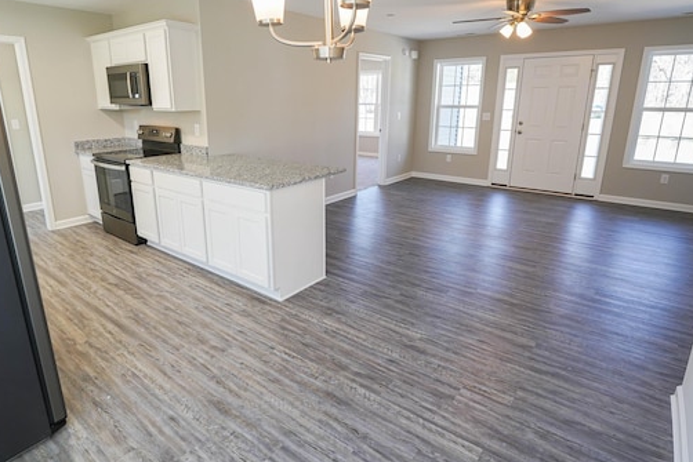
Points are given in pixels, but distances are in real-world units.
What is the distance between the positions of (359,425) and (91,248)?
3.49 m

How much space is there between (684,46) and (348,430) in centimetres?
654

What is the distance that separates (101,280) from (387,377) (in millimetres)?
2599

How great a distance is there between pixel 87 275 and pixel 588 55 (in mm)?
7089

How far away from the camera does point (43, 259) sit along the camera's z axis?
3.69 m

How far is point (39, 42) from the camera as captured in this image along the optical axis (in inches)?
156

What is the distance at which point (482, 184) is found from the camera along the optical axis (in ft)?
24.0

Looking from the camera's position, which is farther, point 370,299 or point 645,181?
point 645,181

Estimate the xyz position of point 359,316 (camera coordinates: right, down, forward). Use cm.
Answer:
(8, 62, 300)

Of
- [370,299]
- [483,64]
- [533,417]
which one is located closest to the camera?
[533,417]

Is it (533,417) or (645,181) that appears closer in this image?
(533,417)

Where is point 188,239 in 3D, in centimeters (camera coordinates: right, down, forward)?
(-147, 7, 358)

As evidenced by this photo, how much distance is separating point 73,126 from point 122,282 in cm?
241

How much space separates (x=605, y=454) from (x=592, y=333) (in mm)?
1128

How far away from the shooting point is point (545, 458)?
6.31 feet

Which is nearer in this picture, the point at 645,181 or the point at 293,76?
the point at 293,76

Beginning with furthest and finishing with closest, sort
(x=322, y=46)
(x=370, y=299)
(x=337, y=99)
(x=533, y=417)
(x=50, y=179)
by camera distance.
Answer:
1. (x=337, y=99)
2. (x=50, y=179)
3. (x=370, y=299)
4. (x=533, y=417)
5. (x=322, y=46)

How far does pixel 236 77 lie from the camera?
4.12 meters

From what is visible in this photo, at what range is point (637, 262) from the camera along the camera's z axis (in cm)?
412

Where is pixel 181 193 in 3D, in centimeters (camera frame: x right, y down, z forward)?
(-150, -34, 347)

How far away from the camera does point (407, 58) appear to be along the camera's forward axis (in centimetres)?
704

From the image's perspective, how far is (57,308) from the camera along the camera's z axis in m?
2.89

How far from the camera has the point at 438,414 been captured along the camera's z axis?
2.13m
